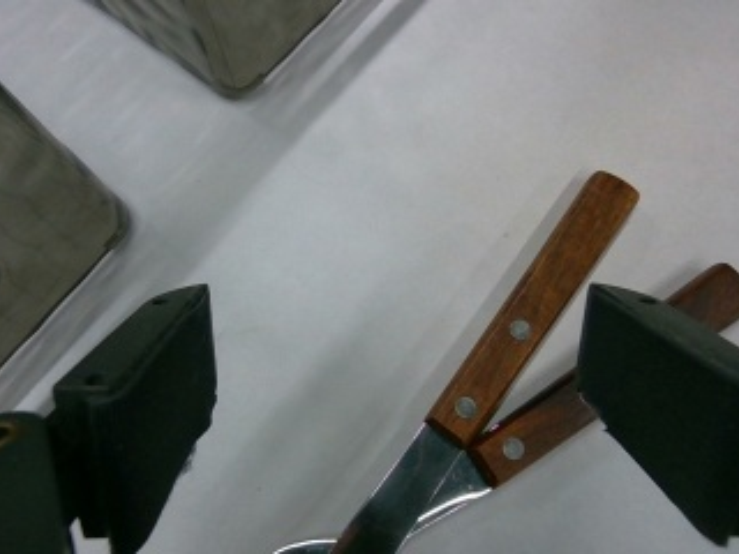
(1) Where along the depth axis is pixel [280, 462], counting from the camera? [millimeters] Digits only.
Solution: 144
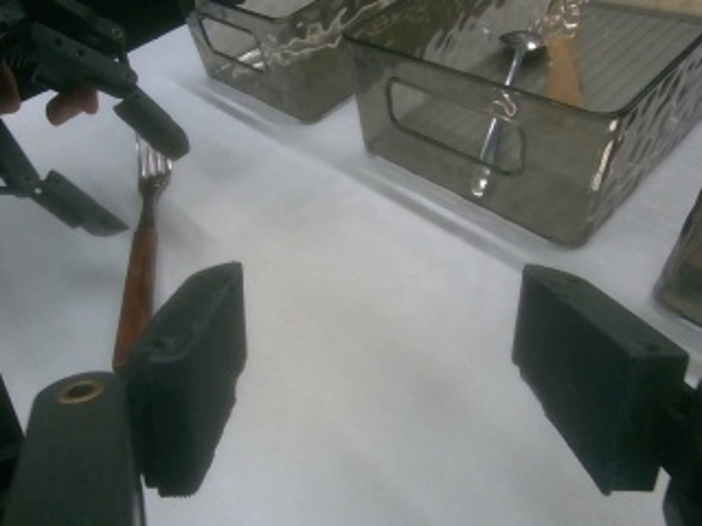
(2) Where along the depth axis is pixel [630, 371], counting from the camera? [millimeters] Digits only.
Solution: 69
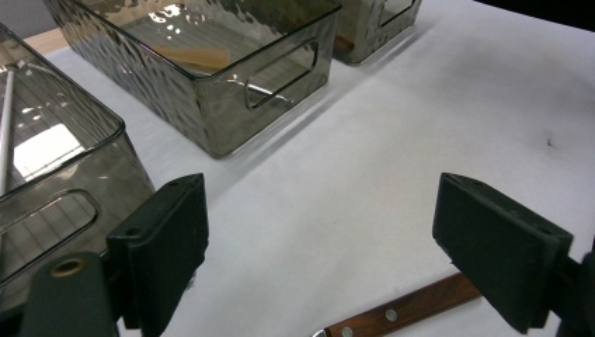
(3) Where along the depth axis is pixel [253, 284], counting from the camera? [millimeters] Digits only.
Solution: 184
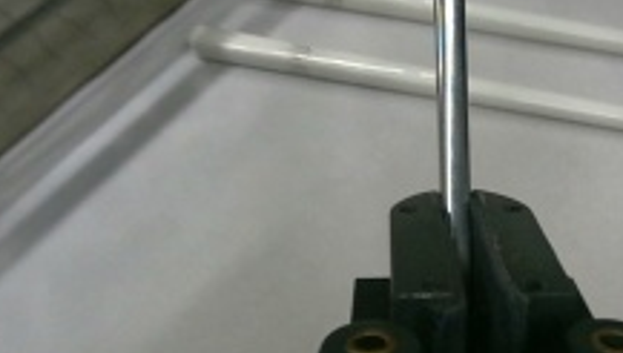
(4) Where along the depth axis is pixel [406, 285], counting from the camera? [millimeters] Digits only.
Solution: 76
